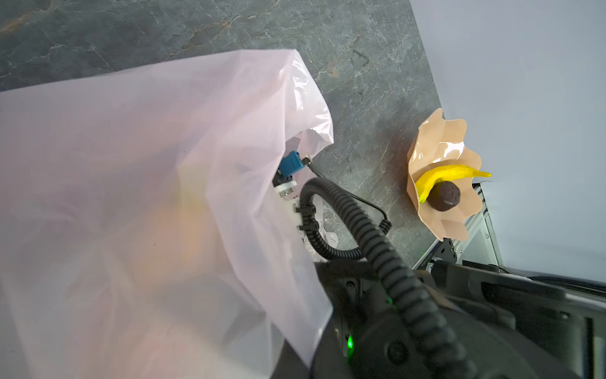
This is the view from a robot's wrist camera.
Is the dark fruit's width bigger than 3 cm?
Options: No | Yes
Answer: Yes
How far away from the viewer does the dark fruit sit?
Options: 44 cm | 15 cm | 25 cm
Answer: 44 cm
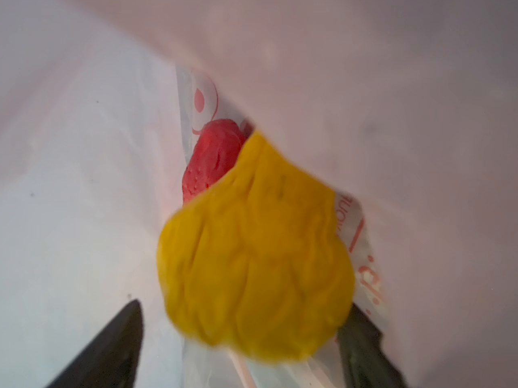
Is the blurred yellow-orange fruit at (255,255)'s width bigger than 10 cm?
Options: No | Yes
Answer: No
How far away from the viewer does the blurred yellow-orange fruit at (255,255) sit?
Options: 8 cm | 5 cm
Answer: 8 cm
